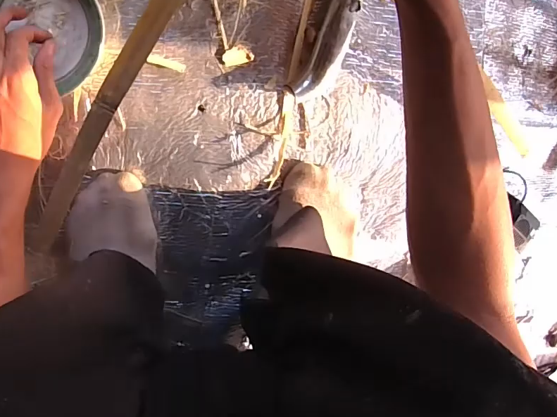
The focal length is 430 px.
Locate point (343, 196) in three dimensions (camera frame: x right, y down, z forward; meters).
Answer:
(0.069, -0.011, 0.456)

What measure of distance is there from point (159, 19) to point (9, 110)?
0.467ft

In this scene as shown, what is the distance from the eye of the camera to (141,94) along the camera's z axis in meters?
0.386

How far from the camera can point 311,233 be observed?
42.3 centimetres

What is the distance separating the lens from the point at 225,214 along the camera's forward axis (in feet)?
1.481

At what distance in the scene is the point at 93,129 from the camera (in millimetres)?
322

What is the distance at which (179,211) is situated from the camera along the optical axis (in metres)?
0.444

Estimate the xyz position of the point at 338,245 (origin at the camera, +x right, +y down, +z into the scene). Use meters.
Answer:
(0.067, 0.040, 0.467)

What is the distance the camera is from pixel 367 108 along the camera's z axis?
0.433m

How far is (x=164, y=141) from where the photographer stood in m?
0.410

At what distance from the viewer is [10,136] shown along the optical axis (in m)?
0.295

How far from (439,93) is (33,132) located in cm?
30.4

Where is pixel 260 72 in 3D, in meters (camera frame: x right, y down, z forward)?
(-0.014, -0.130, 0.400)

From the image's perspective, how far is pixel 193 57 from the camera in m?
0.382
